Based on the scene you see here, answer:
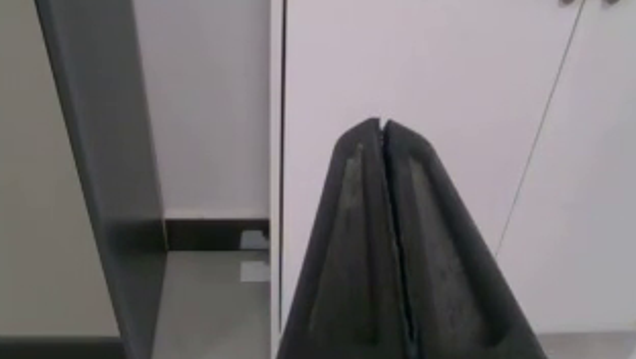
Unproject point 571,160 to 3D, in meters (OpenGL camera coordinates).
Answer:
(0.247, 0.019, -0.643)

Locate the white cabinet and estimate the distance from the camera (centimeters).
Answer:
(433, 62), 55.9 centimeters

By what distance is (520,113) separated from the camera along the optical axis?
0.601 metres

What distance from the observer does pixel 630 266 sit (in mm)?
762

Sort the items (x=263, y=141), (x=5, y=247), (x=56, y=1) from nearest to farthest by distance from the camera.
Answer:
(x=56, y=1)
(x=5, y=247)
(x=263, y=141)

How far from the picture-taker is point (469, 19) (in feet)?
1.751

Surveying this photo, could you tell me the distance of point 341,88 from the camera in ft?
1.869

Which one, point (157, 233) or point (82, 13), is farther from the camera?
point (157, 233)

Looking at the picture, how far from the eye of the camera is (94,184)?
637mm

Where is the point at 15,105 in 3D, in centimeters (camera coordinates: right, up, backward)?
(-25.4, 6.3, -55.9)

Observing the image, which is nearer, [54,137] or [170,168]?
[54,137]

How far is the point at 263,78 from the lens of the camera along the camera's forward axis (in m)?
0.854

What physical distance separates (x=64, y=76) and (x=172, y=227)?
49.9 cm

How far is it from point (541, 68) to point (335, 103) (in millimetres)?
181

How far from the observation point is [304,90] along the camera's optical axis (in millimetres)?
568

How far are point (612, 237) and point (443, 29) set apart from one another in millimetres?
343

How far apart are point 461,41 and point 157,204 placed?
0.563 m

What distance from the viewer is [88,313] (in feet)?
2.457
